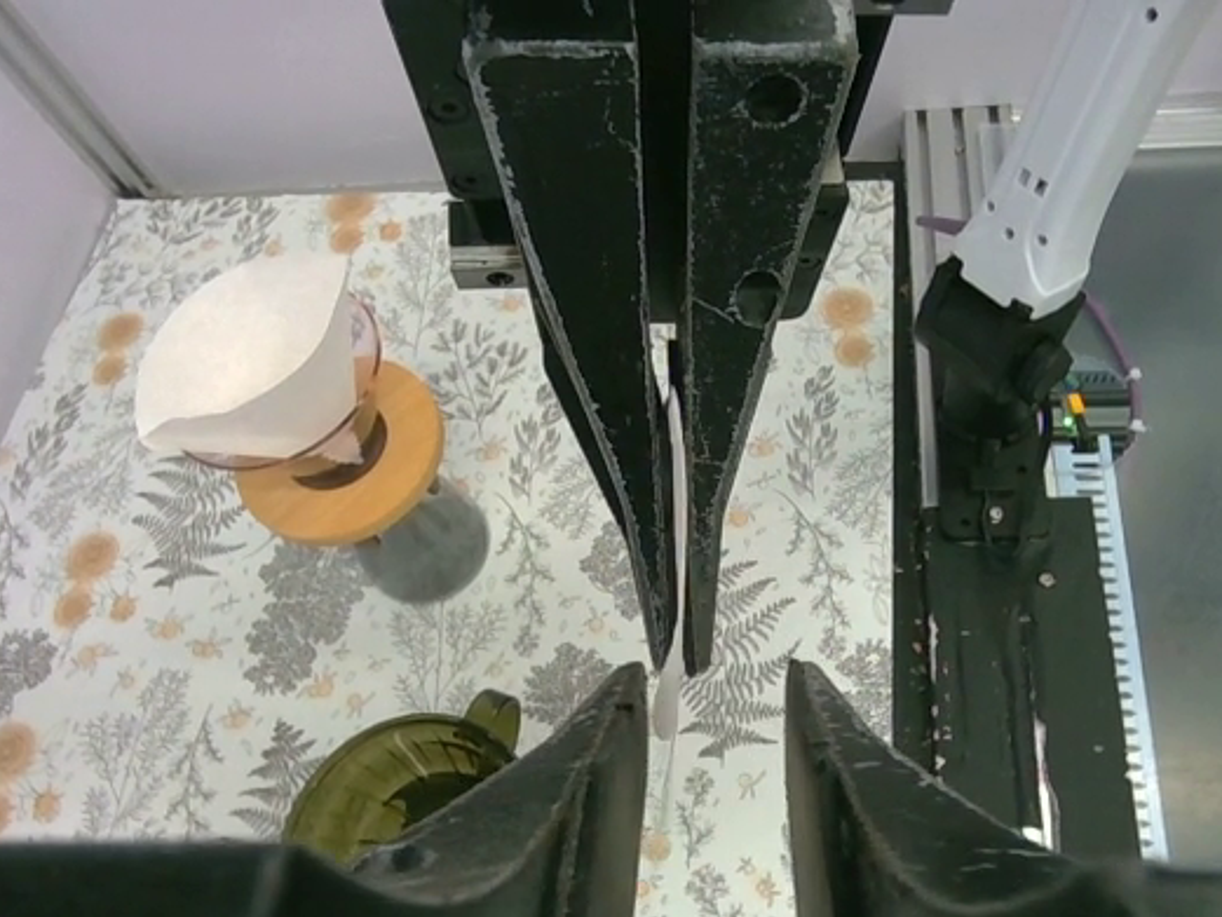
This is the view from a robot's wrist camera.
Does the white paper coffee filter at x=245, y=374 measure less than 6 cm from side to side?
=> no
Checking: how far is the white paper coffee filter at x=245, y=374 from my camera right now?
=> 16.5 in
